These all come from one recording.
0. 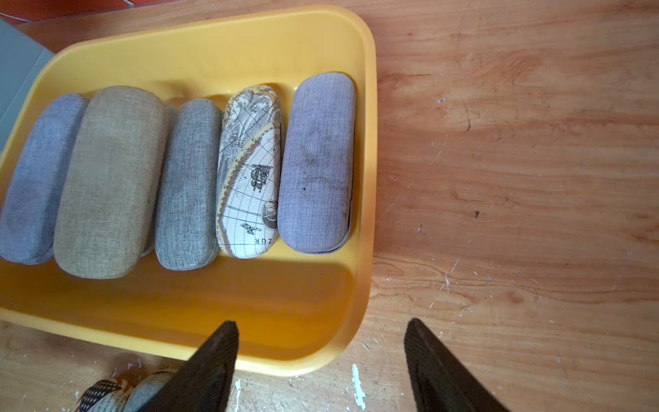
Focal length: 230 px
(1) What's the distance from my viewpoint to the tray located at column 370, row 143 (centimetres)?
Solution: 15.0 centimeters
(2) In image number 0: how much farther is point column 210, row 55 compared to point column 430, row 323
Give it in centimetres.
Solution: 5.3 centimeters
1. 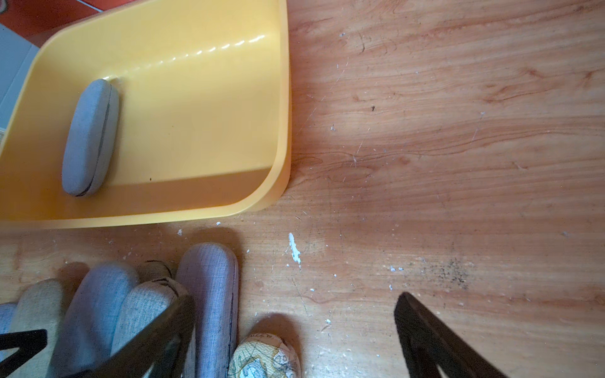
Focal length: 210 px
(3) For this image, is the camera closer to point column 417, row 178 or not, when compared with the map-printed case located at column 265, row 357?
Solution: no
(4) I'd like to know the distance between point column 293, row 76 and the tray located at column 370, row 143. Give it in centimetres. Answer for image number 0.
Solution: 14.4 centimeters
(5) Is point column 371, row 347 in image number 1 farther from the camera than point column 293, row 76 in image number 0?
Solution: no
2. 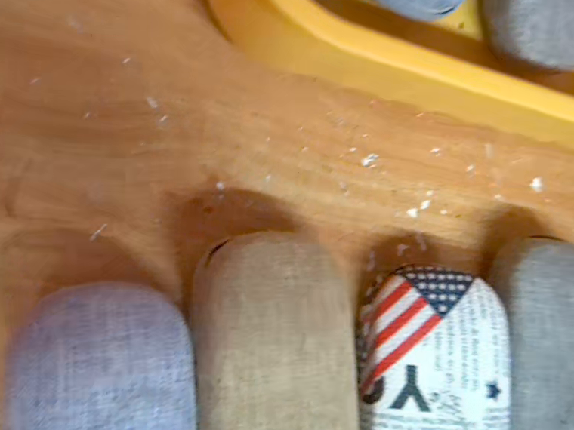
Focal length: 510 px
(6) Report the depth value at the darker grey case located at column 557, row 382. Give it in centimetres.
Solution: 23.3 centimeters
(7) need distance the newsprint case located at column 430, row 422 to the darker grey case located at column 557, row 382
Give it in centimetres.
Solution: 6.5 centimeters
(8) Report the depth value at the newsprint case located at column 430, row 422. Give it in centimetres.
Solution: 20.7 centimeters
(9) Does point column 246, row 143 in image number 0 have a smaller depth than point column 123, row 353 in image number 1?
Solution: no
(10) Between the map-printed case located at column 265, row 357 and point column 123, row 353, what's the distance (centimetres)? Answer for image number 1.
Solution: 13.7 centimeters
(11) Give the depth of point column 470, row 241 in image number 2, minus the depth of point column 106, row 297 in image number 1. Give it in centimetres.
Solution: 8.1 centimeters
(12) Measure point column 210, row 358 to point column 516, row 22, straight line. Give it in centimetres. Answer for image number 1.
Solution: 41.5 centimeters
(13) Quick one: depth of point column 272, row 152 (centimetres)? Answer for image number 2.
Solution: 22.0 centimeters
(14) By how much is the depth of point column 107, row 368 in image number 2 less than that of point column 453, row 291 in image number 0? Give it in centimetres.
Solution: 2.7 centimeters
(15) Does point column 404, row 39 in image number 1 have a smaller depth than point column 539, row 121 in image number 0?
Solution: no
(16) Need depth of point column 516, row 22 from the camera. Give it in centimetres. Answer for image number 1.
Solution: 21.4 centimeters
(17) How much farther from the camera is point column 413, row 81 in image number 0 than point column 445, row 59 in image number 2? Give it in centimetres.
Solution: 6.6 centimeters
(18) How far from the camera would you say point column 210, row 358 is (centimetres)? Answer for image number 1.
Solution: 17.6 centimeters
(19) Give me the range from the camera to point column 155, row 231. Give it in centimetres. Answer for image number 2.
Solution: 19.7 centimeters
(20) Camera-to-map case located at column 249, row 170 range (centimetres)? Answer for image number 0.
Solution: 20.1 centimeters
